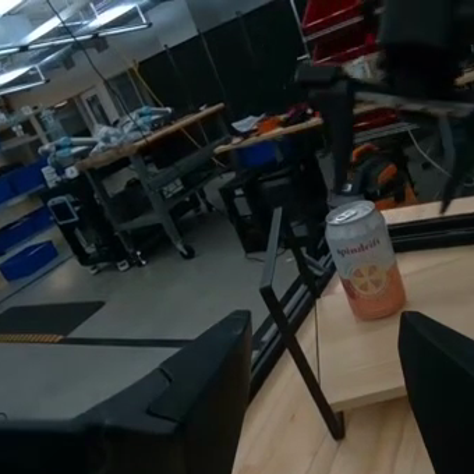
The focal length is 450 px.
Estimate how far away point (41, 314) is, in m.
3.85
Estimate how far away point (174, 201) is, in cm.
384.9
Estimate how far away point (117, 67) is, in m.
5.01
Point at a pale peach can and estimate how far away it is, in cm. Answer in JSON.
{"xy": [358, 239], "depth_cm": 46.3}
